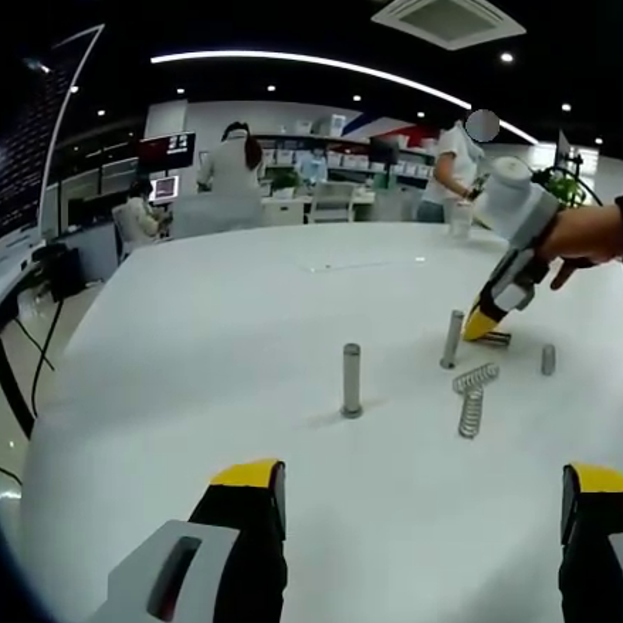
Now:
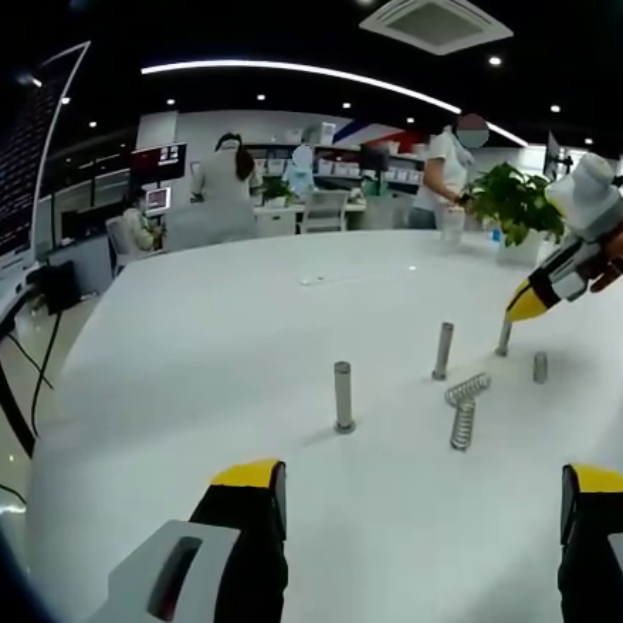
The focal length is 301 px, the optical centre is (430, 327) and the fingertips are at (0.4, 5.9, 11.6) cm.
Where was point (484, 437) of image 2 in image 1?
[491, 426]
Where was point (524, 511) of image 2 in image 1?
[526, 506]
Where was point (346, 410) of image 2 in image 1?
[354, 394]
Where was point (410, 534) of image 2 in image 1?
[415, 523]
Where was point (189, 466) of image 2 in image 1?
[191, 453]
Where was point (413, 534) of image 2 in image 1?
[418, 523]
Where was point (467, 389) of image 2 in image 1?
[475, 378]
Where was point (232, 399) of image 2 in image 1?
[236, 384]
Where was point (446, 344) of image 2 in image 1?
[455, 332]
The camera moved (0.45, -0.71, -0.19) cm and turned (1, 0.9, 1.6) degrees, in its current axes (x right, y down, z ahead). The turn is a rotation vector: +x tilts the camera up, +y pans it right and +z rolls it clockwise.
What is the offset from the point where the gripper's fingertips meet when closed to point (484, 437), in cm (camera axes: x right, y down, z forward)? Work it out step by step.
In image 1: (491, 426)
Lens distortion: small
With the camera's turn undone = (491, 426) rotated by (-1, -0.9, -1.6) degrees = (489, 430)
Parallax in y = 430 - 437 = -7 px, too small to triangulate
Depth by eye ≈ 23.2 cm
Right of the camera ≈ 4.4 cm
Down from the camera ≈ 9.0 cm
From the fingertips = (right, down, depth) - fingertips = (4.4, 9.0, 23.2) - (0.4, 5.9, 11.6) = (4.0, 3.1, 11.6) cm
Between the fingers? no
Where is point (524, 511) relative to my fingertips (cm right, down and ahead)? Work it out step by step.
In image 1: (526, 506)
Lens distortion: too large to triangulate
Depth by eye ≈ 16.6 cm
Right of the camera ≈ 6.3 cm
Down from the camera ≈ 12.2 cm
From the fingertips = (right, down, depth) - fingertips = (6.3, 12.2, 16.6) - (0.4, 5.9, 11.6) = (5.9, 6.3, 5.0) cm
Between the fingers? no
